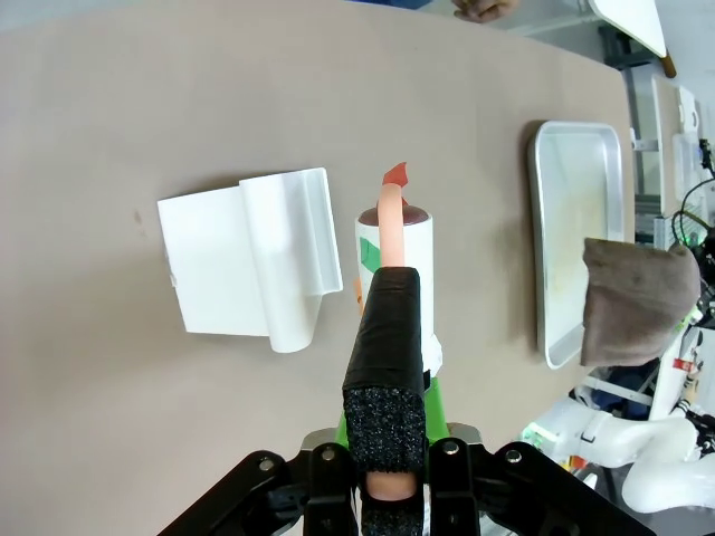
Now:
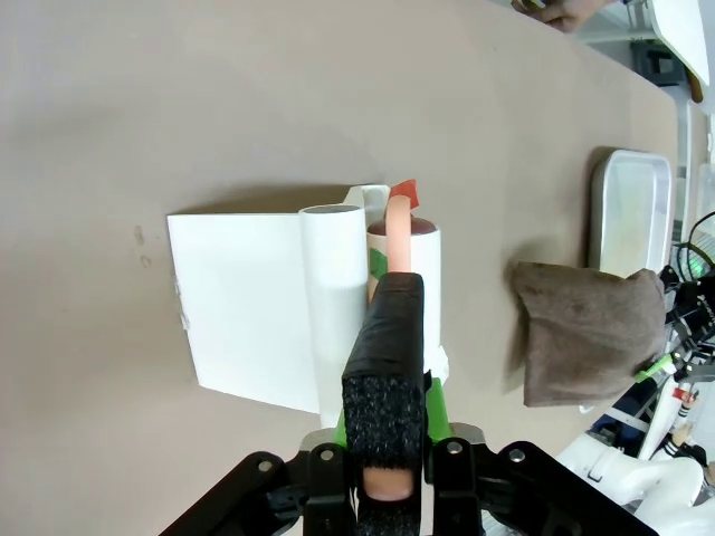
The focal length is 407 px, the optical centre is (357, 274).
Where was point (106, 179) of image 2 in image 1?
[111, 178]
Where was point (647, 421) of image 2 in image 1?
[650, 395]
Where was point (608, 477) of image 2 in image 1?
[601, 436]
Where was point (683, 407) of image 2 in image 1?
[688, 378]
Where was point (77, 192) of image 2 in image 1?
[91, 189]
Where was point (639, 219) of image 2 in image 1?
[590, 185]
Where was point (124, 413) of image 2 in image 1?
[130, 360]
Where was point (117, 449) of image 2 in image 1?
[125, 393]
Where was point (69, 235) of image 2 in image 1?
[86, 220]
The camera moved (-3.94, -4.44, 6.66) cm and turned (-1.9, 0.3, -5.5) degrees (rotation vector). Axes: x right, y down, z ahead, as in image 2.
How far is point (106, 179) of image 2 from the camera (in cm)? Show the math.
Same point in image 1: (111, 178)
Lens distortion: too large to triangulate
Depth ≈ 17.9 cm
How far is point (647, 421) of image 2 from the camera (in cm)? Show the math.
Same point in image 1: (650, 395)
Lens distortion: too large to triangulate
Depth ≈ 160.3 cm
